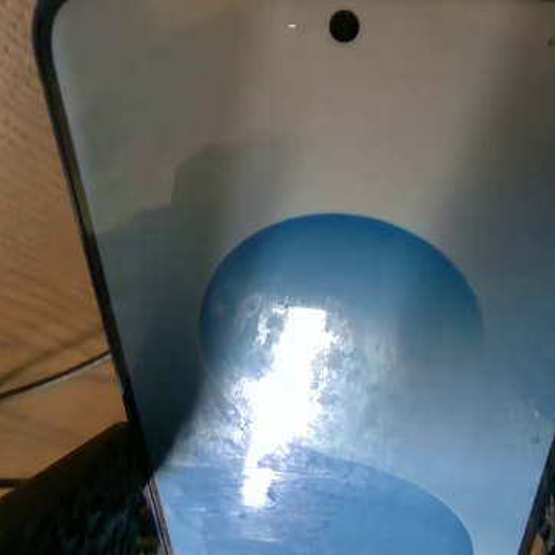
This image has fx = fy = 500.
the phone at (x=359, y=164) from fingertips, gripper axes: 0.3 centimeters to the right, 5.7 centimeters up and 0.6 centimeters back
